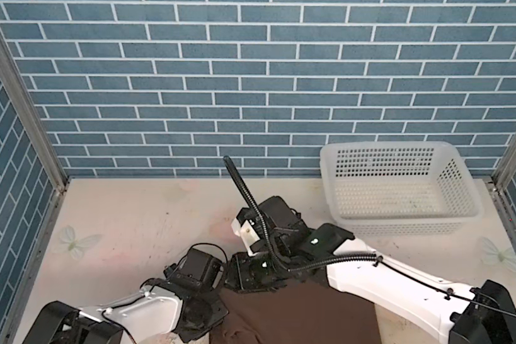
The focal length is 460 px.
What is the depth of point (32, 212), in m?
1.146
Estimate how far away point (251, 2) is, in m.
0.910
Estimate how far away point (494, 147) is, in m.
1.203
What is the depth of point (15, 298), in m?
1.059
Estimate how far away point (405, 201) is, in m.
1.190
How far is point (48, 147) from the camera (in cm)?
116.4
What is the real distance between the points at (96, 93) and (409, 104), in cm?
73.1
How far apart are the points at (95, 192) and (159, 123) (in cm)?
26.4
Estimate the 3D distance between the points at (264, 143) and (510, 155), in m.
0.632
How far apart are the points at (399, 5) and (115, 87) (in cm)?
63.4
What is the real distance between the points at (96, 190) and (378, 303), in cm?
89.1
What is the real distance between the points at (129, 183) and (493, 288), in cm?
93.9
